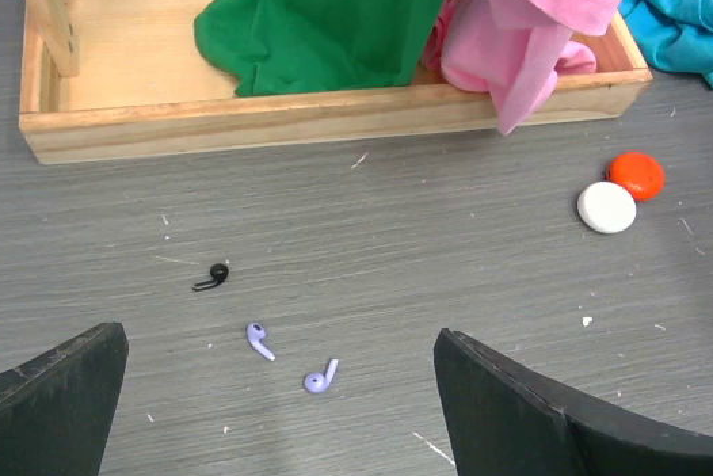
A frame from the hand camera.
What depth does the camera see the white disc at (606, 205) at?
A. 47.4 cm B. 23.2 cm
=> A. 47.4 cm
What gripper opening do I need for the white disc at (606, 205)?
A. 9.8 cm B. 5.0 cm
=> B. 5.0 cm
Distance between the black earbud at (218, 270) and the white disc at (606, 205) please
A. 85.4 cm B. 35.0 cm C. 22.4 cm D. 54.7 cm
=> B. 35.0 cm
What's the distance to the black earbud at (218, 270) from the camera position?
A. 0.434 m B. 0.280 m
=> A. 0.434 m
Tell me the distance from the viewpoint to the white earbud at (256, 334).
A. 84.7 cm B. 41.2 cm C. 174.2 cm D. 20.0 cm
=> B. 41.2 cm
